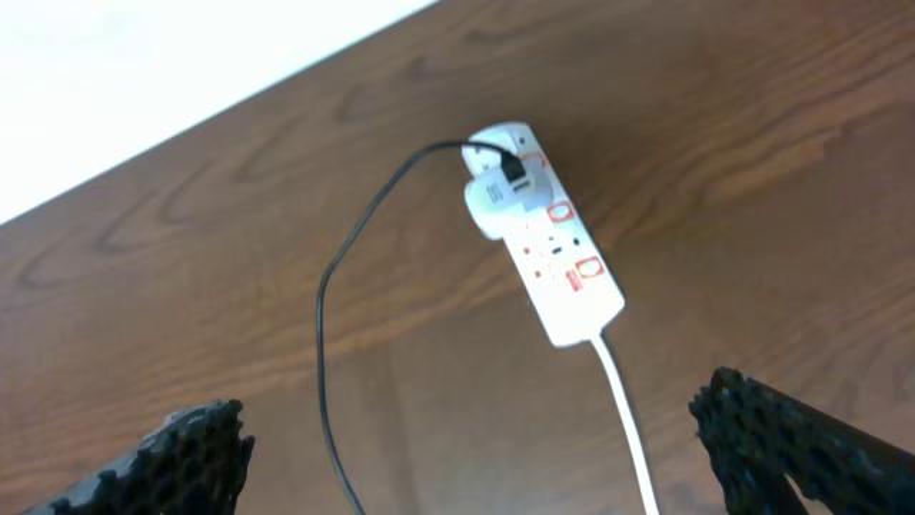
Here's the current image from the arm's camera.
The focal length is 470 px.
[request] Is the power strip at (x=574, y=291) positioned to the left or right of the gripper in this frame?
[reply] right
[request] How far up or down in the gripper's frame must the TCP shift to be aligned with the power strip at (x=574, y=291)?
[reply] down by 11 cm
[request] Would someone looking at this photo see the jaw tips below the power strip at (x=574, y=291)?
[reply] yes
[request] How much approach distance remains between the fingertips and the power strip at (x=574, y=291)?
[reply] 25 cm
